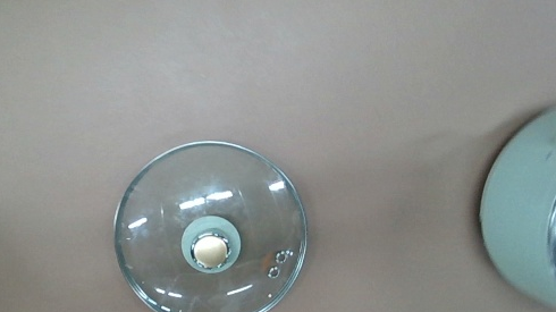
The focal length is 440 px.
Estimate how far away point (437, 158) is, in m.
0.53
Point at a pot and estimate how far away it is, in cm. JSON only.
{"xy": [528, 214], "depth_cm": 43.7}
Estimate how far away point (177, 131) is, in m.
0.53
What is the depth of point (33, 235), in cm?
55.2
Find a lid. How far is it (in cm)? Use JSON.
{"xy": [211, 233], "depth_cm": 51.4}
